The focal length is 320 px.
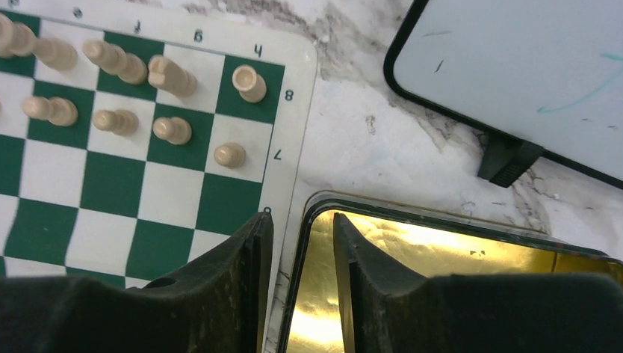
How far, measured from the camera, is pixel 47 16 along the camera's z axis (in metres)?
0.20

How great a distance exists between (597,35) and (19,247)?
328mm

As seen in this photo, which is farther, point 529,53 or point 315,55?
point 315,55

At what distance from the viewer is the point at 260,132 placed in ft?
0.67

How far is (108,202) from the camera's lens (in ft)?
0.67

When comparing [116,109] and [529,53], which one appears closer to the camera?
[529,53]

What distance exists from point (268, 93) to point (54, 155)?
0.14 m

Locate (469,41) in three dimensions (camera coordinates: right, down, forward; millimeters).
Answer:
(73, -63, 149)

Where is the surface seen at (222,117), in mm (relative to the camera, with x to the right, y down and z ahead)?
(-56, -36, 202)

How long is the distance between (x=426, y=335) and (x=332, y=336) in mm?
197

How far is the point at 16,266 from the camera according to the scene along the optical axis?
20.5 centimetres

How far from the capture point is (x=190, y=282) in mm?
71

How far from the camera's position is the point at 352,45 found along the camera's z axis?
0.665 feet

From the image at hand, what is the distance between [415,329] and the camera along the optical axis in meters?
0.04

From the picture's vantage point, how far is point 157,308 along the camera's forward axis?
0.148 ft

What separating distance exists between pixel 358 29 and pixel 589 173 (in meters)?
0.16

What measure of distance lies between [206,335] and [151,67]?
145mm

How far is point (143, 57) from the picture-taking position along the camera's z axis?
0.651 ft

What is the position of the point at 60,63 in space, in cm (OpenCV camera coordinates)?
(-14.9, -6.7, 19.1)

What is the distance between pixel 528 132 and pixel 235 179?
6.79 inches

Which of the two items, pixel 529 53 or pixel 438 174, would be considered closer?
pixel 529 53
